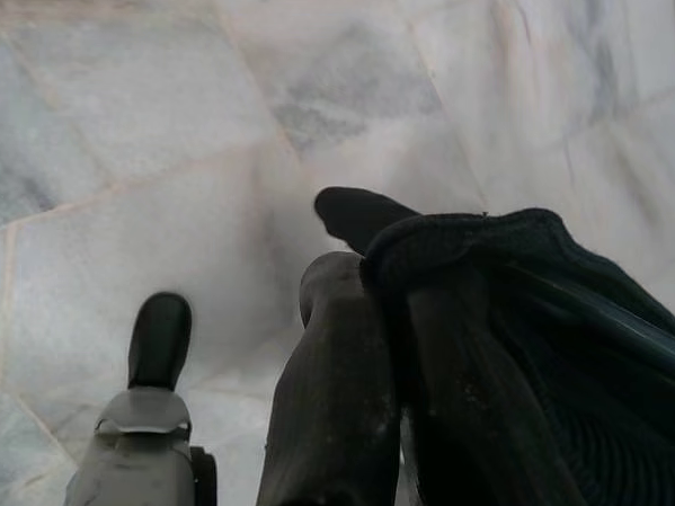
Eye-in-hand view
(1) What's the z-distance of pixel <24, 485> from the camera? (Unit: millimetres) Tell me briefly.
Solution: Seen from the camera, pixel <24, 485> lies at a depth of 578 mm.
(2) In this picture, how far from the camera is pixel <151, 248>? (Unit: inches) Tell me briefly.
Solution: Measured from the camera, pixel <151, 248> is 23.6 in away.
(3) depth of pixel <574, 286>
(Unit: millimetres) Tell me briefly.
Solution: Pixel <574, 286> is at a depth of 97 mm.
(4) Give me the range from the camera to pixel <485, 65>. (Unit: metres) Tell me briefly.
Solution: Along the camera's viewing axis, pixel <485, 65> is 0.736 m out.
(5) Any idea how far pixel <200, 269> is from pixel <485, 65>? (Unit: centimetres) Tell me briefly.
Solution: The direct distance between pixel <200, 269> and pixel <485, 65> works out to 55.2 cm.
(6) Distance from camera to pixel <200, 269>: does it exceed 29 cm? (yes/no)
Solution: Yes
